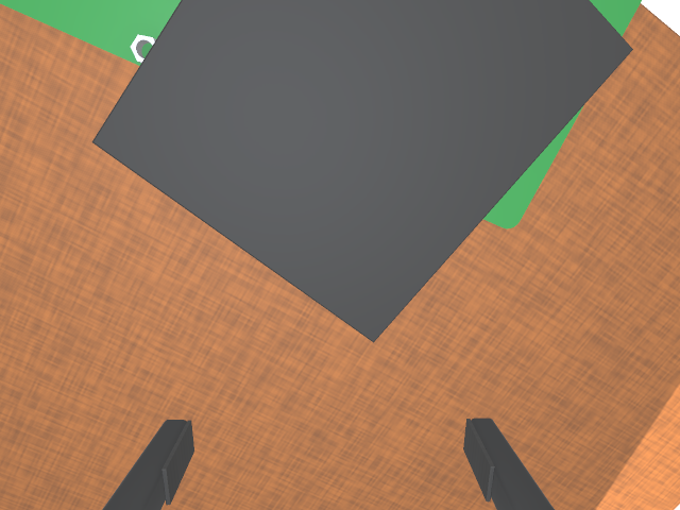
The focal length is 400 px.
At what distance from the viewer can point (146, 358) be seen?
0.868ft

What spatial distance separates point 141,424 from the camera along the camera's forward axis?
0.28 metres

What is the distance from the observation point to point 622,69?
0.757 feet

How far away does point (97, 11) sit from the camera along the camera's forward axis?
0.682ft

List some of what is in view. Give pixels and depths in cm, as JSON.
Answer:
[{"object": "nut", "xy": [139, 45], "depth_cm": 21.0}, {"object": "box", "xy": [355, 128], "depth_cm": 15.8}]

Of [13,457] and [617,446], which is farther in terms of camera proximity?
[617,446]

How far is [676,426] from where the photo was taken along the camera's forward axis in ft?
1.00

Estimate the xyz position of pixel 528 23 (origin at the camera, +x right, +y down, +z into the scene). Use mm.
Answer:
(72, -88, 151)

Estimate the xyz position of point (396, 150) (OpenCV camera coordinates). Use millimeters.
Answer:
(23, -42, 162)

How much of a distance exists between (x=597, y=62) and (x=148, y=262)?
25.1 cm

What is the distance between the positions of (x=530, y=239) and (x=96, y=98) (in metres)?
0.27

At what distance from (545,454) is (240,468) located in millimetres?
230

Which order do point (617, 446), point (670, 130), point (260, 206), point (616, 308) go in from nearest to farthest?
point (260, 206), point (670, 130), point (616, 308), point (617, 446)

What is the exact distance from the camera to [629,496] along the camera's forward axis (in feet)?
1.05

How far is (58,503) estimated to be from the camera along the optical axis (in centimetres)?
29.2

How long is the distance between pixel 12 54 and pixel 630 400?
0.45m

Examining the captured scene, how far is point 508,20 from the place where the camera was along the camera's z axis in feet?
0.49
